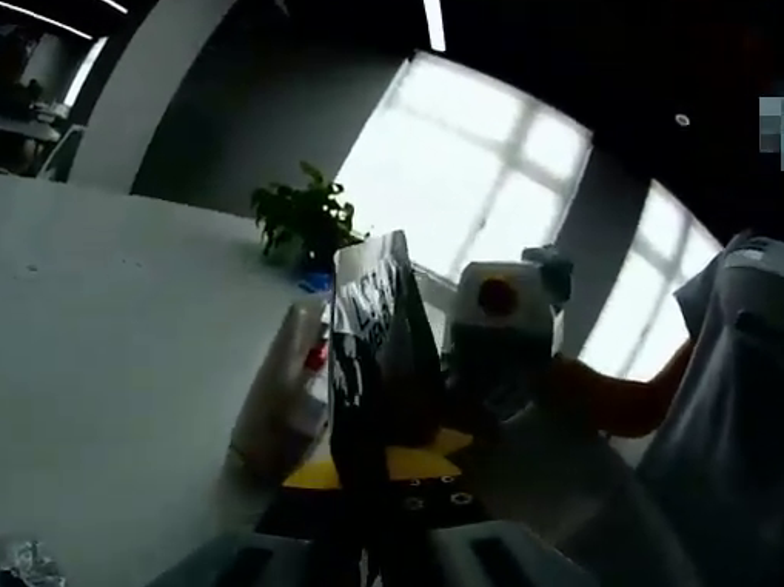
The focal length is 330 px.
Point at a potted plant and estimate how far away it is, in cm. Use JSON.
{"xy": [308, 221], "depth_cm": 102.6}
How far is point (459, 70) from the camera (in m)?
2.248
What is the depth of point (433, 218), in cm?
245.0
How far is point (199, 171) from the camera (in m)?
2.735
